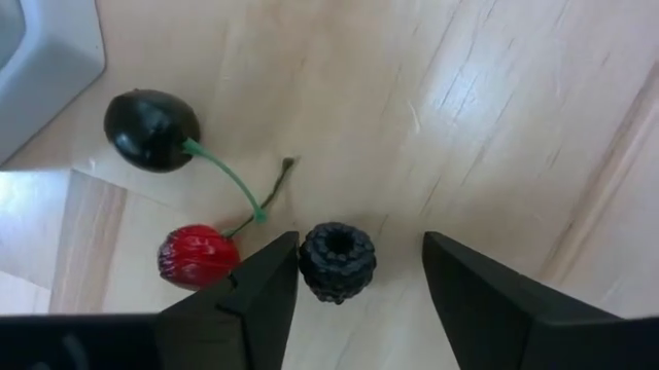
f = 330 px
**Question:** What planar move lines the claw up with the red cherry at pixel 198,255, no forward motion? Tell me briefly.
**Answer:** Just 5.4cm to the left and 0.3cm down.

**Question:** Determine, in the wrist camera frame, whether the TCP must shift up or down to point straight at the dark cherry at pixel 150,131. Tell me briefly.
**Answer:** Up.

**Question:** What offset, measured in the gripper's frame, separates the fingertips from the blackberry? Answer in a sentence.
**Answer:** Shift 0.8cm to the left, 0.3cm down and 0.4cm back.

**Question:** From the wrist camera, does the dark cherry at pixel 150,131 show up left or right of the gripper? Tell me briefly.
**Answer:** Left!

**Question:** Tell me the distance from the viewpoint to the dark cherry at pixel 150,131. Tell me briefly.
**Answer:** 9.9cm, roughly.

